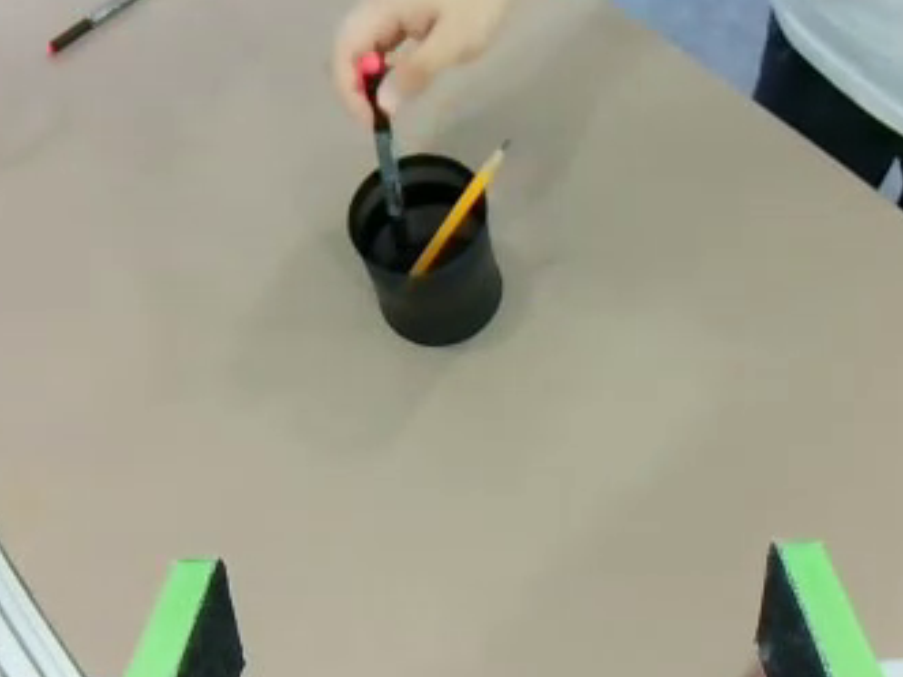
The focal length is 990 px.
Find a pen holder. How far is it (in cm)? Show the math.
Pixel: (437, 309)
Edges: (401, 177), (470, 338)
Span in pixels = √((470 - 401)² + (338 - 177)²) = 175 px
Real span ≈ 11.1 cm
Distance from the camera = focal length × real span / span in pixels = 990 × 11.1 / 175 = 62.8 cm
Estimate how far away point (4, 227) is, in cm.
72.0
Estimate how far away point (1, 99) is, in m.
0.78
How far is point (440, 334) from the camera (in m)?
0.62
